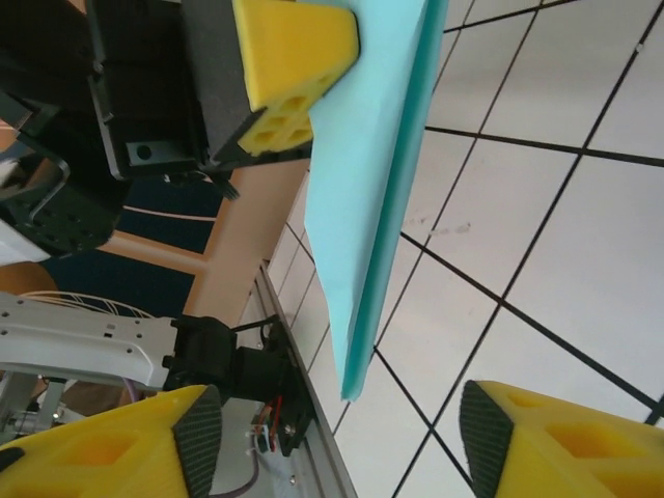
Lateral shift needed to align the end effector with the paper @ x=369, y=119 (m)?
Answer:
Close to 0.009 meters right.
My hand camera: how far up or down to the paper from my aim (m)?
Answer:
A correction of 0.053 meters up.
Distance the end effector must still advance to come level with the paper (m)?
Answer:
0.061 meters forward.
